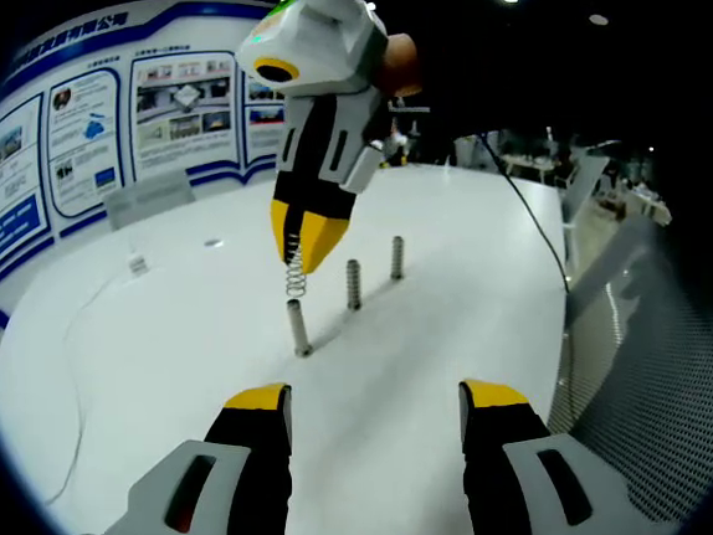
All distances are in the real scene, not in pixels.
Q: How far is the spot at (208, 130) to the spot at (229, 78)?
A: 49.7 cm
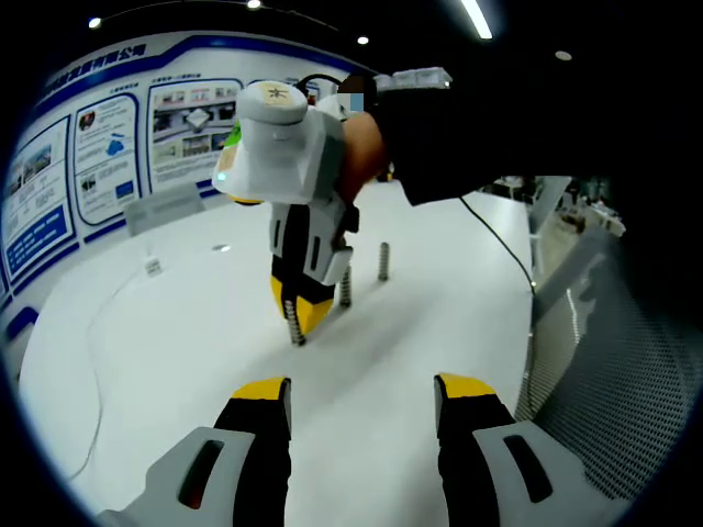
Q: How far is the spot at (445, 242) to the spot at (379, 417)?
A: 43.6 cm
